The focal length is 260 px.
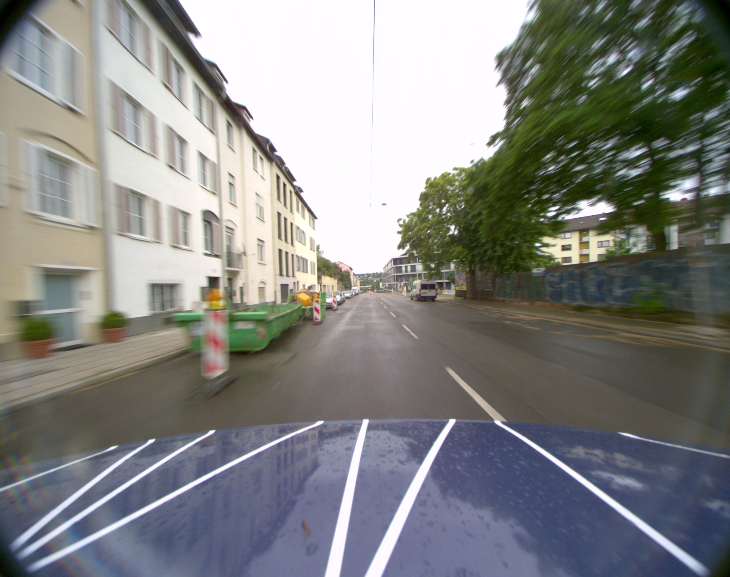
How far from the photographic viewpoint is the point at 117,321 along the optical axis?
24.9 ft

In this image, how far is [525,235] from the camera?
18962 millimetres

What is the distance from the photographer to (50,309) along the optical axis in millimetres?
6688

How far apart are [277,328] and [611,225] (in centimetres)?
1187

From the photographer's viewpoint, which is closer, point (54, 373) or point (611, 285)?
point (54, 373)

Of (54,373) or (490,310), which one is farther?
(490,310)

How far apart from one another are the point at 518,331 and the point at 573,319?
13.6ft

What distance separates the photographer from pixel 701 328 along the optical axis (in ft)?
25.3

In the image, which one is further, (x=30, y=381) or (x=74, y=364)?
(x=74, y=364)

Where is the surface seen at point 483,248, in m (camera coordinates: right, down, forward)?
(9.22, -3.33, 20.13)

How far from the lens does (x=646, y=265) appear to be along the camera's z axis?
30.8ft

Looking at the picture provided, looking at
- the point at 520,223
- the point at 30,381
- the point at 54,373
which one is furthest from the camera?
the point at 520,223

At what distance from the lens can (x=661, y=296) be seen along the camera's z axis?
900 centimetres

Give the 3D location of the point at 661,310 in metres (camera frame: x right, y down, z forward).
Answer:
(10.08, 0.66, 8.76)

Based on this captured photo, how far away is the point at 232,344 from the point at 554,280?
52.8 feet

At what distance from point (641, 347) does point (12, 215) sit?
51.2 feet

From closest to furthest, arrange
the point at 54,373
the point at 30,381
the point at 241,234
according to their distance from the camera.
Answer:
the point at 30,381 < the point at 54,373 < the point at 241,234

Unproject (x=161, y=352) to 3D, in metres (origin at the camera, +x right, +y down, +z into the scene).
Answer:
(-5.63, 1.68, 7.04)

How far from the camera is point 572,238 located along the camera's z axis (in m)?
57.7

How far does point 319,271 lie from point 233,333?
37139 millimetres

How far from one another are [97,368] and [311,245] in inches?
1235

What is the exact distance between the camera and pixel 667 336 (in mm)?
7508

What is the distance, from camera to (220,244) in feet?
46.0
